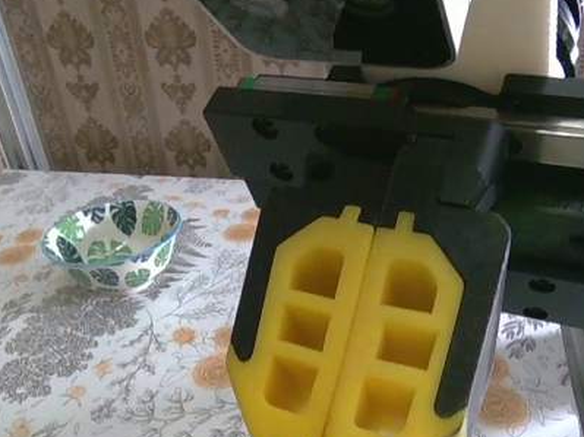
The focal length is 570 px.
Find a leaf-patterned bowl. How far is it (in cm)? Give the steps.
Position in the image: (111, 243)
Opposite edges: (41, 245), (174, 245)
Span in pixels = 174 - 41 = 133 px
True span: about 11.9 cm
Distance from the camera = focal length * true span / span in pixels = 570 * 11.9 / 133 = 51.0 cm
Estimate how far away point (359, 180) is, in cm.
12.1
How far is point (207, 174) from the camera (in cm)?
79.6
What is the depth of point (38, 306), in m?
0.52
